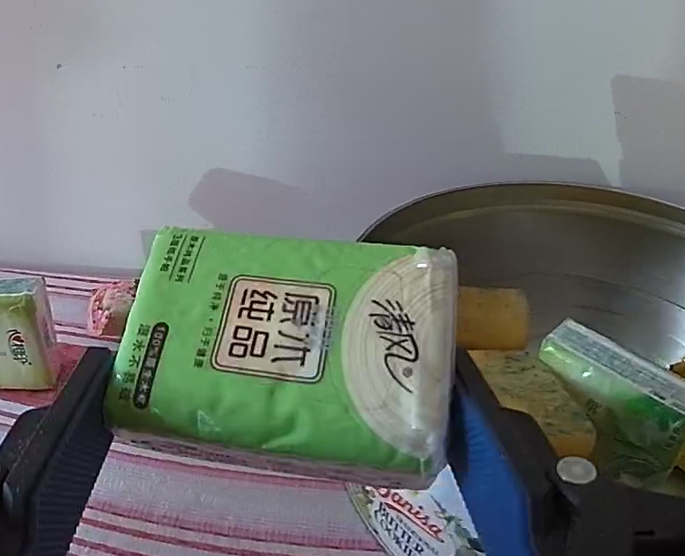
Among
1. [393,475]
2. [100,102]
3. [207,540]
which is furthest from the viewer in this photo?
[100,102]

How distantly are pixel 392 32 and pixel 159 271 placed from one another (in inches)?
10.12

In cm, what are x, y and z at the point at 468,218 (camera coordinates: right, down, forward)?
(7.7, -3.5, 33.0)

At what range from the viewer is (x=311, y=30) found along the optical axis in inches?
12.20

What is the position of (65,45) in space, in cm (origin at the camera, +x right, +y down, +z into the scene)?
(-17.9, -14.9, 30.6)

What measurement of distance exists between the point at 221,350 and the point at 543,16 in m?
0.307

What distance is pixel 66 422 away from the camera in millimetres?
83

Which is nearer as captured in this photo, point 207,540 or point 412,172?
point 207,540

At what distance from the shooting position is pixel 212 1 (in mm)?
298

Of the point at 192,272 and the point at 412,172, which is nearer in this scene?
the point at 192,272

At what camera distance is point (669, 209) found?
0.328m

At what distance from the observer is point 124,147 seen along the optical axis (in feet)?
1.129

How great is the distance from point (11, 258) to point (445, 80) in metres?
0.350

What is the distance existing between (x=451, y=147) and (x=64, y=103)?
26.0 centimetres

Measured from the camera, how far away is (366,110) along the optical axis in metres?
0.337

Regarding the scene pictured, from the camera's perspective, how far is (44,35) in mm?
301

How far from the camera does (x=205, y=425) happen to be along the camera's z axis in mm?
98

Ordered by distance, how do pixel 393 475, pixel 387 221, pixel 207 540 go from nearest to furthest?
1. pixel 393 475
2. pixel 207 540
3. pixel 387 221

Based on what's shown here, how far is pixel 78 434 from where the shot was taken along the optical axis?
85mm

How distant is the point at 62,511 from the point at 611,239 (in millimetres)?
354

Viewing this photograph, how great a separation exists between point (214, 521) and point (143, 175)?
0.797ft

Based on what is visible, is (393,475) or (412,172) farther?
(412,172)

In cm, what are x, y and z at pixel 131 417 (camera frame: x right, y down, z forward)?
(-3.9, 2.7, 9.8)
